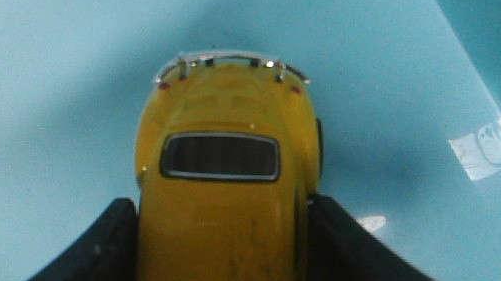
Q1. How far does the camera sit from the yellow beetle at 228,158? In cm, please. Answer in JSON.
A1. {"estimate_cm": 11}

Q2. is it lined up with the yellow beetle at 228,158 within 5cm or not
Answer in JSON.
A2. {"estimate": true}

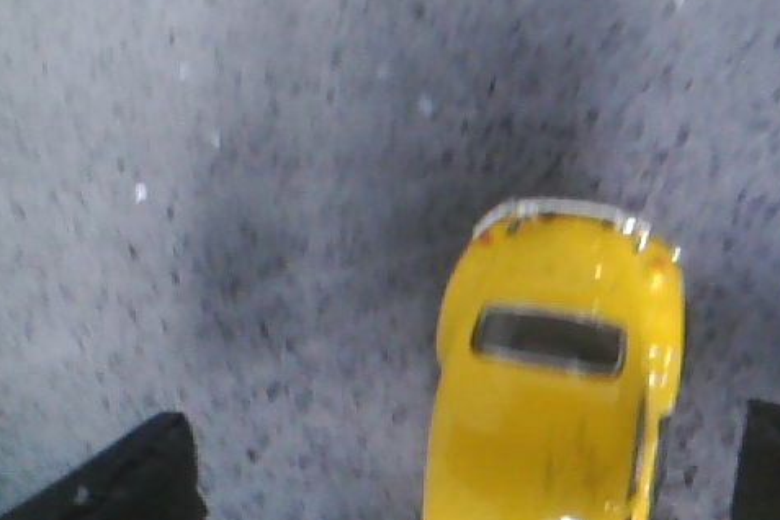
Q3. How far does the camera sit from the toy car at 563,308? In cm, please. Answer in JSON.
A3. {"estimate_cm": 12}

